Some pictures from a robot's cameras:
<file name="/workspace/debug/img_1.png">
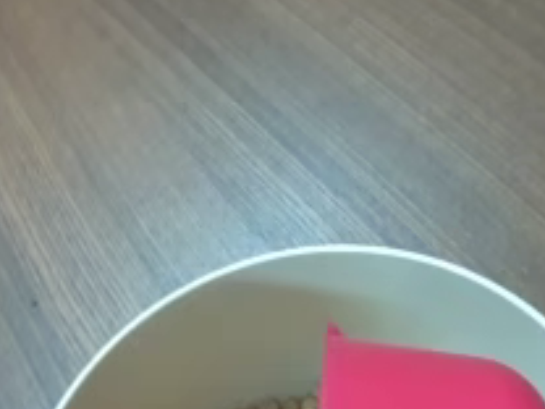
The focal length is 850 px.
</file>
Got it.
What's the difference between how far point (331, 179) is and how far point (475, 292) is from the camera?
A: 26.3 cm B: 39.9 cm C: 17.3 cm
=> C
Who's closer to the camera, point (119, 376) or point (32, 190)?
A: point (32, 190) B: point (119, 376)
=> B
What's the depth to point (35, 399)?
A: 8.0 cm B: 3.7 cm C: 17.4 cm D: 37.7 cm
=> D
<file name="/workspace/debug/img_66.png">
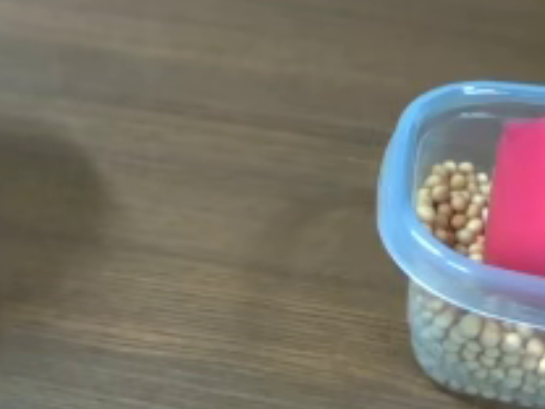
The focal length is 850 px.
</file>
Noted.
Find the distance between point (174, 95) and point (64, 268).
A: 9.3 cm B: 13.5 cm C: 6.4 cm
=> B
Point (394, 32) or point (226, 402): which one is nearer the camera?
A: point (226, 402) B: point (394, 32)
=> A
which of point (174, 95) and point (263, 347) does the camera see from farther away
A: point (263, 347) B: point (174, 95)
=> B
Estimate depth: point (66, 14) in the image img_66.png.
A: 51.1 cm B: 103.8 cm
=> A
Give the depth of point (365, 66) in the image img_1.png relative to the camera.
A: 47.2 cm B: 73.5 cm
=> A
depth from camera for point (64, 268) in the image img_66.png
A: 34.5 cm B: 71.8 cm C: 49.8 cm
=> A
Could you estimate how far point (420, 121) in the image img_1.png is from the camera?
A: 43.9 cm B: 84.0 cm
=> A
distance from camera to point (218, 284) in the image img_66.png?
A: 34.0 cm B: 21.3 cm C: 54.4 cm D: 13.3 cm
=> A
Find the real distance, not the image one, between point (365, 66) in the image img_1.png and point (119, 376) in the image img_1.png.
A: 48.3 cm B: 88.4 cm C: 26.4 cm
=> C
